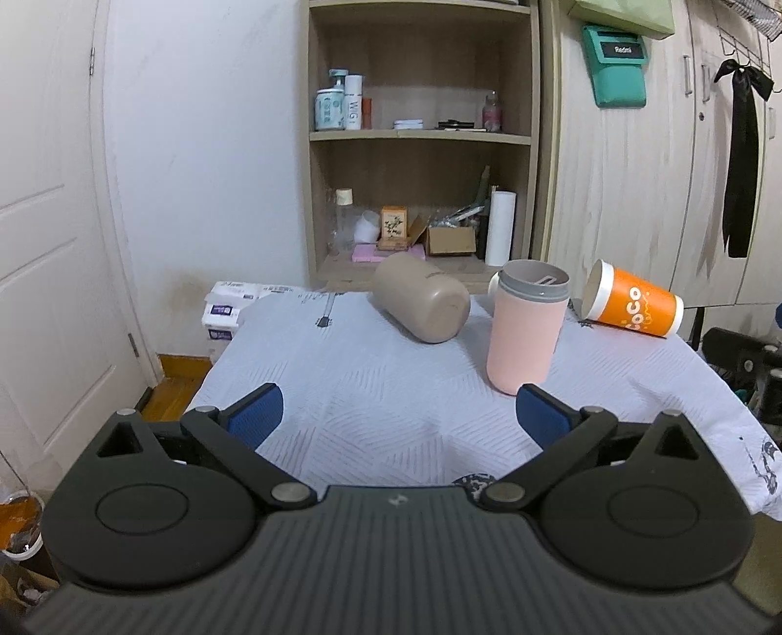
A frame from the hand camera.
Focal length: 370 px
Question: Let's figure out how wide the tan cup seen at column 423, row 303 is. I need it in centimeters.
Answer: Approximately 7 centimeters.

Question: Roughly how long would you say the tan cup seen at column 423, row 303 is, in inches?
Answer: Approximately 5 inches.

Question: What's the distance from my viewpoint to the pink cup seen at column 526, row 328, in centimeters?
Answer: Approximately 28 centimeters.

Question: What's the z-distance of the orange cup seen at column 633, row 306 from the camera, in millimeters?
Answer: Approximately 384 millimeters.

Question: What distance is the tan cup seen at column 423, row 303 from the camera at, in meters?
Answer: Approximately 0.37 meters.

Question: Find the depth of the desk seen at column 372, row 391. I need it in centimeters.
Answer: Approximately 32 centimeters.

